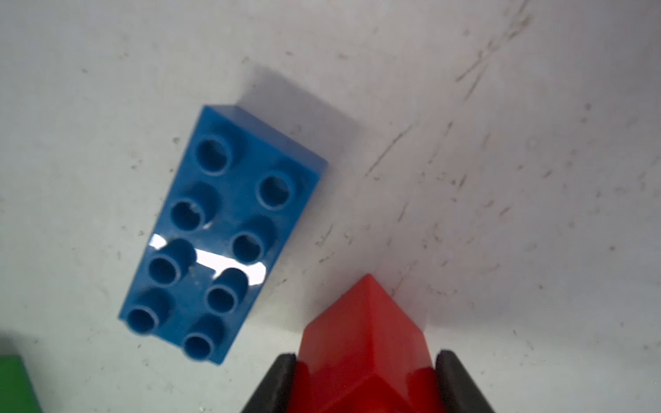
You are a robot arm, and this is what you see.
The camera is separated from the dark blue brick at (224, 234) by 8 centimeters.
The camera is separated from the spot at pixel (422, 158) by 9 centimeters.
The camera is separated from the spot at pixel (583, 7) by 7 centimeters.
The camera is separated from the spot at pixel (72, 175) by 10 centimeters.
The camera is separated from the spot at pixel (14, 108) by 10 centimeters.
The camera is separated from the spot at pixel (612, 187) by 9 centimeters.
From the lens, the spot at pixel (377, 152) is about 9 centimeters away.
